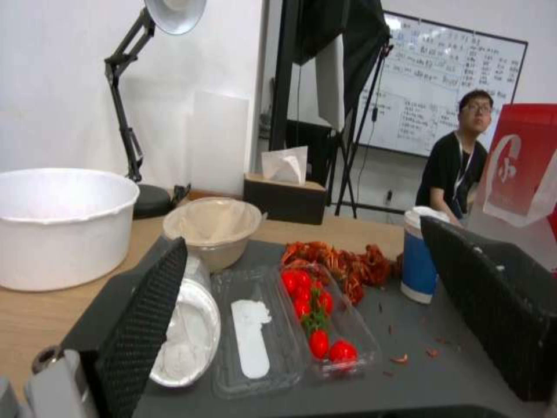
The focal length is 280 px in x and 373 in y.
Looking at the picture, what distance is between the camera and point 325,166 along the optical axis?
286.1 centimetres

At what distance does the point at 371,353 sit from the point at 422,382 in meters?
0.085

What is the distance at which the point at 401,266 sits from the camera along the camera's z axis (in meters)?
0.621

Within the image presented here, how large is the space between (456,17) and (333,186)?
1607mm

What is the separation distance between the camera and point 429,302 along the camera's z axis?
0.532m

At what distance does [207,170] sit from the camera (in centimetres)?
79.6

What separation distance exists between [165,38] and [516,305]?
0.861 metres

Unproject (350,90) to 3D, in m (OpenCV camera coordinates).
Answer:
(0.343, -0.444, 1.356)

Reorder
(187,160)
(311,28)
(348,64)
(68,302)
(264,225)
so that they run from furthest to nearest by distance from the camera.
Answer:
(348,64), (311,28), (187,160), (264,225), (68,302)

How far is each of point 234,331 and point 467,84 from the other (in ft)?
10.476

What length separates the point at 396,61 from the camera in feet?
8.551

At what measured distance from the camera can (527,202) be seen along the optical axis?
45.0cm

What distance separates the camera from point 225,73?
2.592 ft

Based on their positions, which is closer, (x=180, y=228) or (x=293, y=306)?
(x=293, y=306)

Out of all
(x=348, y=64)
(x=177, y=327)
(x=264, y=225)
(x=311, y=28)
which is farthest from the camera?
(x=348, y=64)

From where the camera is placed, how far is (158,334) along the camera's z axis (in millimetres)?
101

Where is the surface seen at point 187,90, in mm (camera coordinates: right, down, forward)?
(-249, -261, 795)

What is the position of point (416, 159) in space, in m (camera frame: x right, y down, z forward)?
(1.477, -0.448, 3.060)

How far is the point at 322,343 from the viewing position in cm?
36.5

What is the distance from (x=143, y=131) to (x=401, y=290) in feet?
2.396

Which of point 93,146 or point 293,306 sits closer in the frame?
point 293,306

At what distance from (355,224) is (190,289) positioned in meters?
0.662

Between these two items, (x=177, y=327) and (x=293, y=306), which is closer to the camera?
(x=177, y=327)
